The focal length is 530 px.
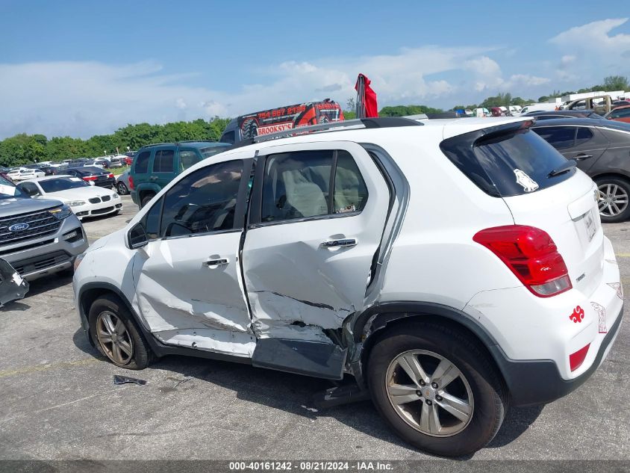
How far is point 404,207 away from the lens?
2934 millimetres

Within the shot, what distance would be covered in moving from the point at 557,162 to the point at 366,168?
120 centimetres

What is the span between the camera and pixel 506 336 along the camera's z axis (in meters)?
2.62

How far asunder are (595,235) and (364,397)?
5.60ft

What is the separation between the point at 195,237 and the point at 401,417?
75.4 inches

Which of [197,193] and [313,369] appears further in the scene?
[197,193]

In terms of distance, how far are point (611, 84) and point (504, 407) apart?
3566 inches

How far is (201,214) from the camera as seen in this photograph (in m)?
3.95

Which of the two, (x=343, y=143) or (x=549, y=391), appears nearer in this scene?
(x=549, y=391)

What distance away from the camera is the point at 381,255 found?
296cm

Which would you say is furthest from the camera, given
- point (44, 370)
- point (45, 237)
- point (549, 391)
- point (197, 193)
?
point (45, 237)

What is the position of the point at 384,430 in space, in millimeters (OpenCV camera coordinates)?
(436, 1226, 3329)

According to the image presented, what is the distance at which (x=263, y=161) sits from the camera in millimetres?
3658

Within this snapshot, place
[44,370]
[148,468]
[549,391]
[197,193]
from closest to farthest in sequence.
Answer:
[549,391] < [148,468] < [197,193] < [44,370]

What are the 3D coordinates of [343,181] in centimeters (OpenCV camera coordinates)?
(18, -34, 325)

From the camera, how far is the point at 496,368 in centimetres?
274

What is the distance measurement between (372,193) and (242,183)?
107 centimetres

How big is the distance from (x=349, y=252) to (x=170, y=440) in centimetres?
175

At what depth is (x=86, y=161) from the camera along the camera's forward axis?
58.7m

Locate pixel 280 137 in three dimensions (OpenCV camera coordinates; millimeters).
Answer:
(-252, -716, 3822)

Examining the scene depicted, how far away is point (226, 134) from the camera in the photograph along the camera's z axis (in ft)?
78.1

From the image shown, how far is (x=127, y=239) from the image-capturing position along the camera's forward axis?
429 centimetres

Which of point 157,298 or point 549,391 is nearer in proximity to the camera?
point 549,391
